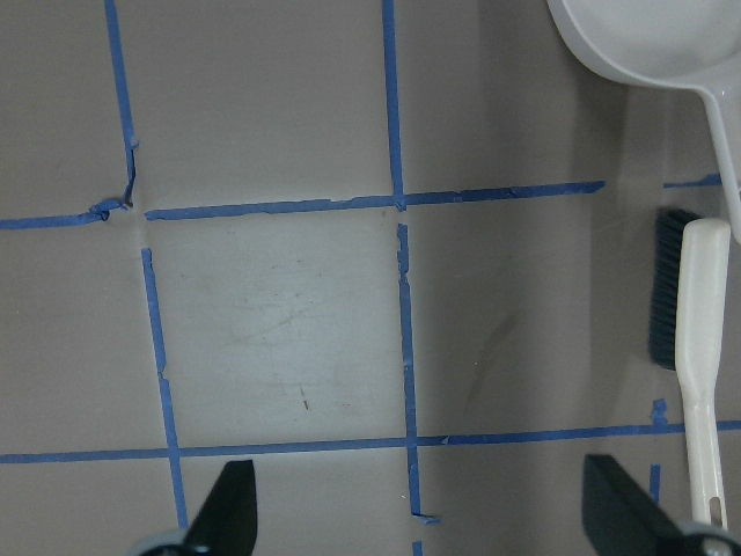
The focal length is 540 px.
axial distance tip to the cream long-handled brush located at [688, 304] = 11.4 inches
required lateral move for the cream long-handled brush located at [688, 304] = Right
